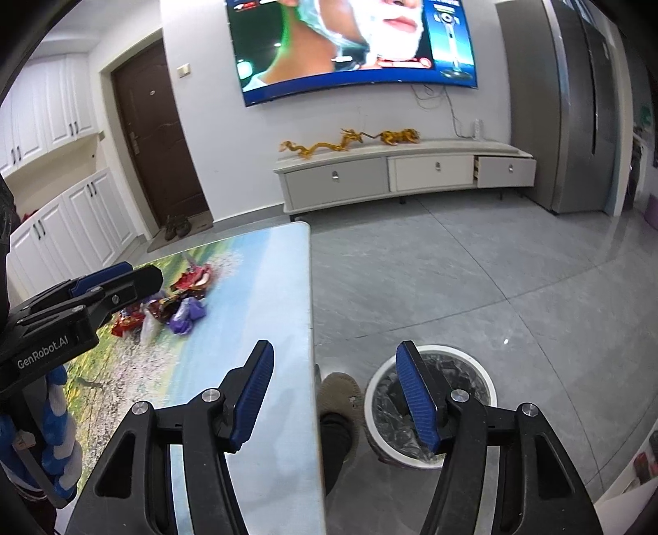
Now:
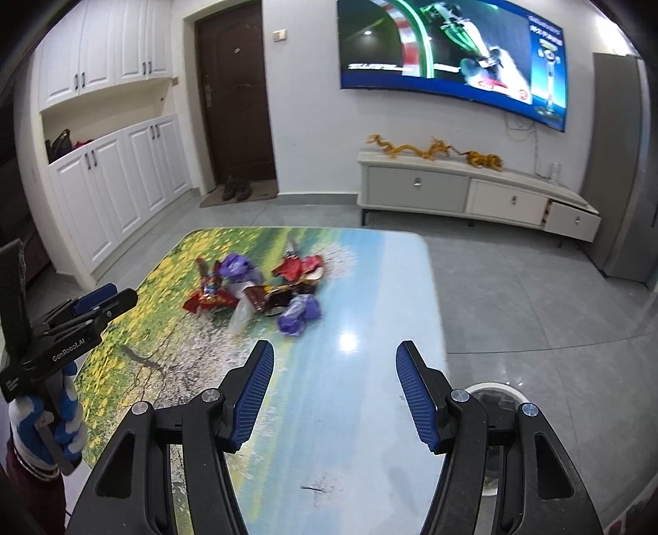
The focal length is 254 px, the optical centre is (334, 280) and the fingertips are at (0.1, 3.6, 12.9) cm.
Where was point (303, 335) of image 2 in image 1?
[192, 333]
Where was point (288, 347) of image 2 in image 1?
[180, 345]
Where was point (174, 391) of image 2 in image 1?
[110, 400]
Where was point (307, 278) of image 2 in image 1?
[195, 285]
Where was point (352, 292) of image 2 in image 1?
[235, 288]
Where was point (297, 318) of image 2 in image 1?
[185, 319]
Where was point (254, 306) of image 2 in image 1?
[155, 318]
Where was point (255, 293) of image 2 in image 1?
[155, 307]
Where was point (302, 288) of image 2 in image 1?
[191, 294]
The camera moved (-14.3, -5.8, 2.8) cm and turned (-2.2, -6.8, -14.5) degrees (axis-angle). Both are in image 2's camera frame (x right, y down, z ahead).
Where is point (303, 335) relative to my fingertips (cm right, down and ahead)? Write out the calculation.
Same point in image 1: (192, 333)
Lens distortion: too large to triangulate
Depth by eye ≈ 33.1 cm
Right of the camera ≈ -4.1 cm
Down from the camera ≈ 7.4 cm
From the fingertips = (right, down, depth) - fingertips = (-4.1, 7.4, 33.1) - (0.1, 3.6, 12.9) = (-4.2, 3.8, 20.2) cm
Would the fingertips close on that exact spot? no
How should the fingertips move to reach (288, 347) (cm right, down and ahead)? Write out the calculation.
Same point in image 1: (180, 345)
Lens distortion: too large to triangulate
Depth by eye ≈ 31.7 cm
Right of the camera ≈ -6.0 cm
Down from the camera ≈ 8.7 cm
From the fingertips = (right, down, depth) - fingertips = (-6.0, 8.7, 31.7) - (0.1, 3.6, 12.9) = (-6.1, 5.1, 18.8) cm
Would the fingertips close on that exact spot? no
